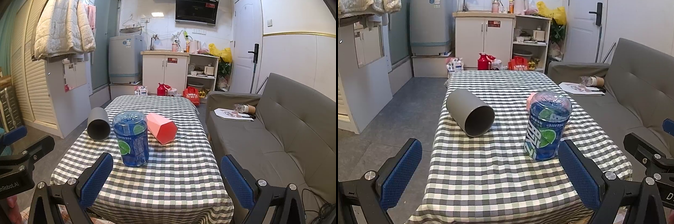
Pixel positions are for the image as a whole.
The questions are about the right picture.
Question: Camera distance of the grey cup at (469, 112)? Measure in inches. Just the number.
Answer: 12

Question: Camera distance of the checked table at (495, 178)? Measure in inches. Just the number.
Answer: 9

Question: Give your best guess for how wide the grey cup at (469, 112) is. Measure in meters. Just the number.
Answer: 0.07

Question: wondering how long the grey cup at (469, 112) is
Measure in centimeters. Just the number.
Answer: 12

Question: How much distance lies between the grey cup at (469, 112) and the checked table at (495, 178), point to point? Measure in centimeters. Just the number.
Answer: 13

